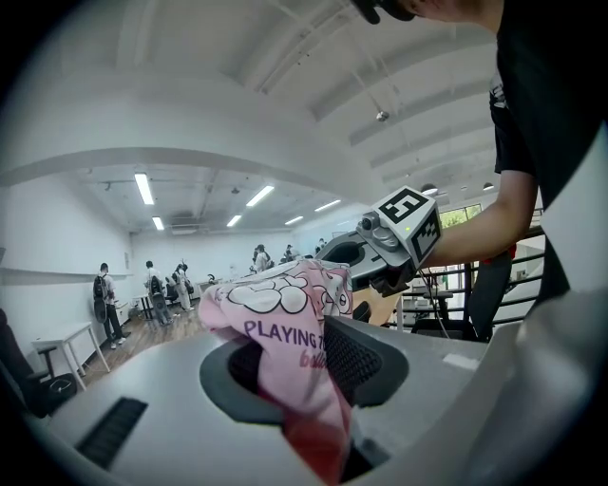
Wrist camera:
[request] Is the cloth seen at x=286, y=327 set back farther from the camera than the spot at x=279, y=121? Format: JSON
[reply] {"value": false}
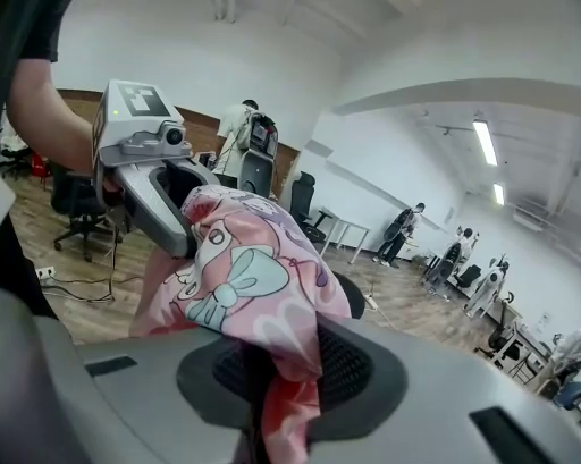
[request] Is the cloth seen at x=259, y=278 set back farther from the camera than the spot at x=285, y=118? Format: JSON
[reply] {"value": false}
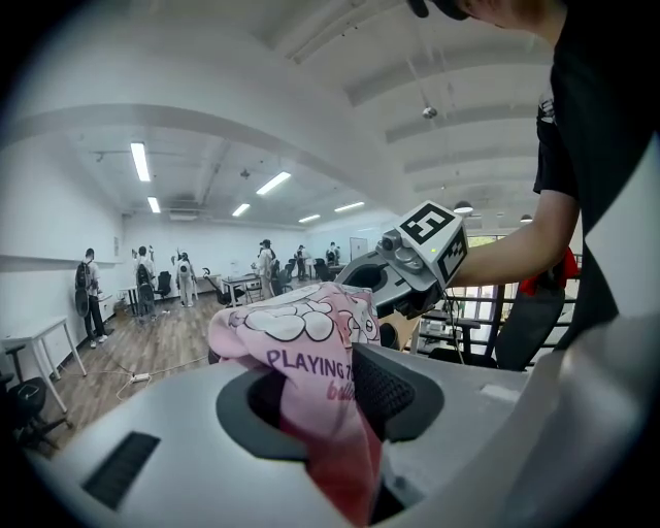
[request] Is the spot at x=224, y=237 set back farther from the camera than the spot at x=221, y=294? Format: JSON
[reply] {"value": true}
